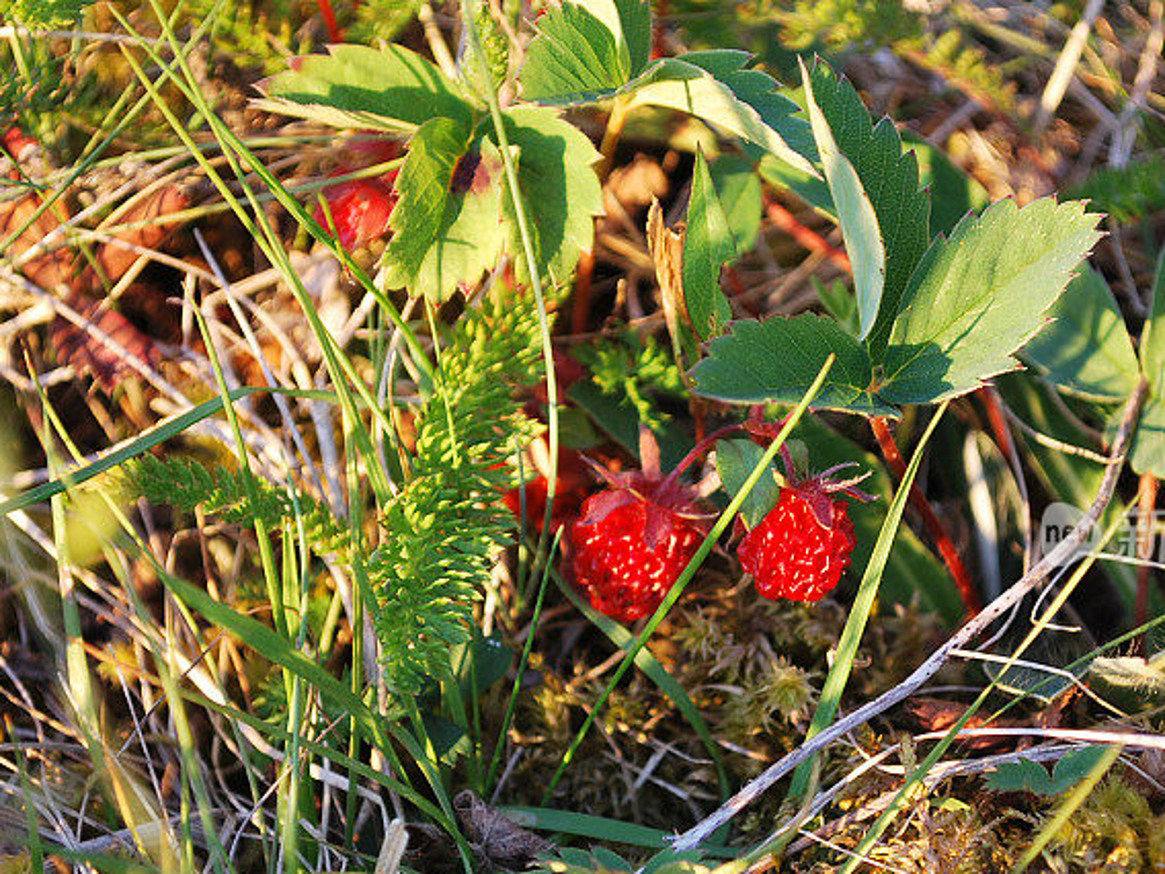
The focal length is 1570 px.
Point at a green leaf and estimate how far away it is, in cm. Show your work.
Location: (876, 191)
Edge pixels: (825, 64), (885, 345)
Apparent size = √((885 - 825)² + (345 - 64)²) = 287 px
Actual size ≈ 2.7 cm
Distance from the camera = focal length × actual size / apparent size = 1570 × 2.7 / 287 = 14.8 cm
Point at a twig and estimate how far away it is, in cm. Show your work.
Location: (938, 655)
Edge pixels: (675, 848), (1143, 396)
Apparent size = √((1143 - 675)² + (848 - 396)²) = 651 px
Actual size ≈ 6.1 cm
Distance from the camera = focal length × actual size / apparent size = 1570 × 6.1 / 651 = 14.7 cm
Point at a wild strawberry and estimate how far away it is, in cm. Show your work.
Location: (634, 542)
Edge pixels: (597, 610), (673, 477)
Apparent size = √((673 - 597)² + (610 - 477)²) = 153 px
Actual size ≈ 1.5 cm
Distance from the camera = focal length × actual size / apparent size = 1570 × 1.5 / 153 = 15.4 cm
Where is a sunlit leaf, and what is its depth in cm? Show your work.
Location: (368, 91)
Edge pixels: (265, 85), (476, 109)
Apparent size = √((476 - 265)² + (109 - 85)²) = 212 px
Actual size ≈ 2.1 cm
Distance from the camera = focal length × actual size / apparent size = 1570 × 2.1 / 212 = 15.6 cm
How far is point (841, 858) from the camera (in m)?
0.148
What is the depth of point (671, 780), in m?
0.164
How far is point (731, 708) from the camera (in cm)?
16.4
